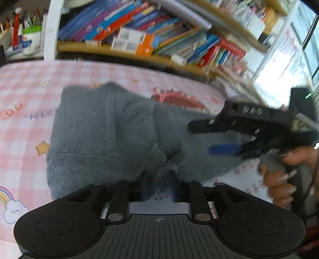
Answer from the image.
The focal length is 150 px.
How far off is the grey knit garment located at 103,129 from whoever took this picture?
approximately 6.6 inches
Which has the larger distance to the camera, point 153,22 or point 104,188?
point 153,22
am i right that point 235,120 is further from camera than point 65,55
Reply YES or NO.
NO
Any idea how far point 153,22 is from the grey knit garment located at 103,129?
approximately 18.8 inches
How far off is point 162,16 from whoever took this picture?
approximately 16.1 inches
